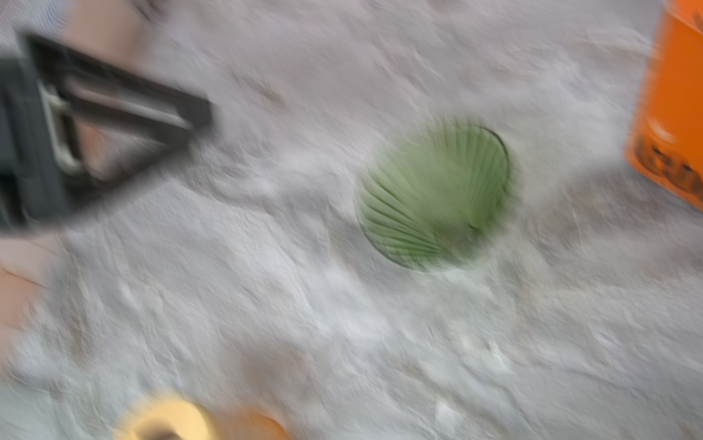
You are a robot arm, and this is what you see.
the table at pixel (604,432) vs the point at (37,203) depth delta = 4 in
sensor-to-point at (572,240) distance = 13 in
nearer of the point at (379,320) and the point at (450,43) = The point at (379,320)
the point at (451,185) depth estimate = 13 in
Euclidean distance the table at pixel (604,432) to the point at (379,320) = 6 in
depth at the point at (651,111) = 11 in
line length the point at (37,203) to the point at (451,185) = 10 in
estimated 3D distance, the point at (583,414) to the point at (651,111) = 7 in
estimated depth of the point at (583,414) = 11 in
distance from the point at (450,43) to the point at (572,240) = 8 in
